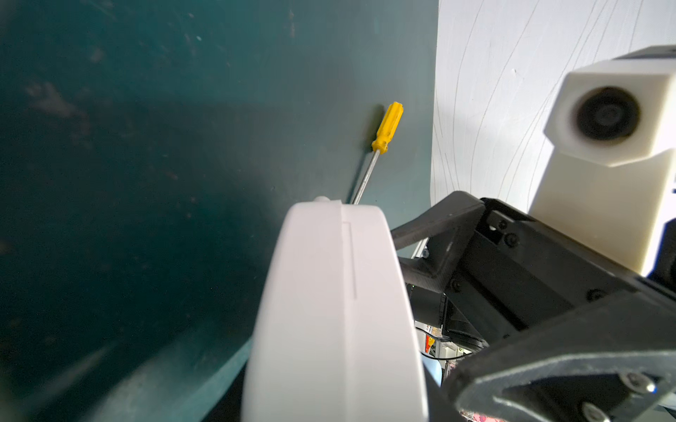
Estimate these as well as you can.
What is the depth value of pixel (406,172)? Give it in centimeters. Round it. About 37 centimeters
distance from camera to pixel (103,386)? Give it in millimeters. About 76 millimeters
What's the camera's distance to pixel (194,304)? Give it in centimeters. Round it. About 10 centimeters
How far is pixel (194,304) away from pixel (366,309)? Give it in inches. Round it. About 3 inches
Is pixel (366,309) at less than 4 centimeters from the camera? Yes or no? No
